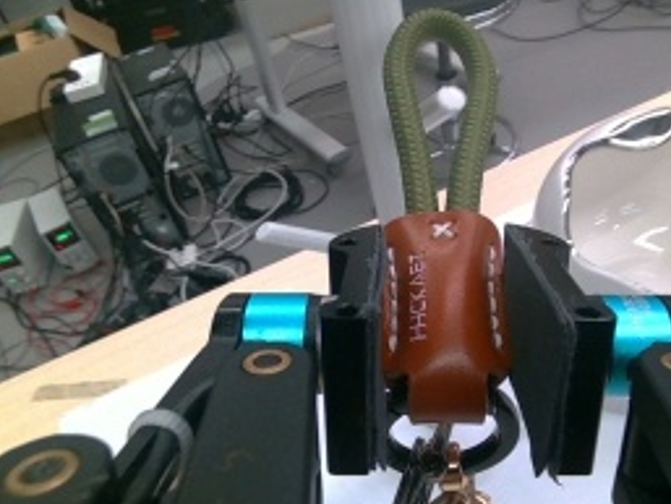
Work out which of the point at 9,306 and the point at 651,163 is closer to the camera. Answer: point at 651,163
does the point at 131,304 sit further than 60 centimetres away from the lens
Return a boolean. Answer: True
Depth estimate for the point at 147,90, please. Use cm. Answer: 149
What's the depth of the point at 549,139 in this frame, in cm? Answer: 152
